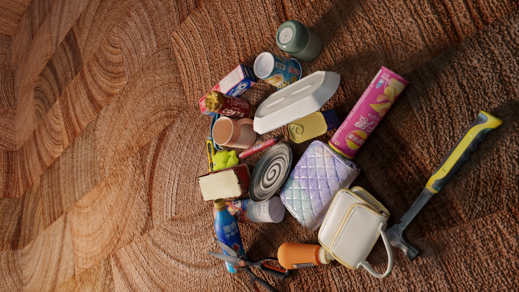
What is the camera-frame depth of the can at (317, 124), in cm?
91.7
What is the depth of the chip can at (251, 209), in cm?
104.8
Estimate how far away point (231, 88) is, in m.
1.139
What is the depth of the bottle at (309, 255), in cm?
91.2
